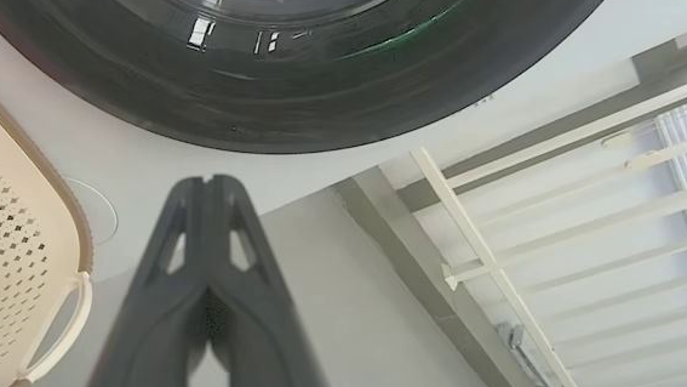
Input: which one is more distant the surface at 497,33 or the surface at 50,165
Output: The surface at 50,165
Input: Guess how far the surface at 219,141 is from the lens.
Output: Approximately 17.7 inches
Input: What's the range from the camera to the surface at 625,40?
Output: Approximately 18.8 inches
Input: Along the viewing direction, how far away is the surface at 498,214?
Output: Approximately 76.0 inches
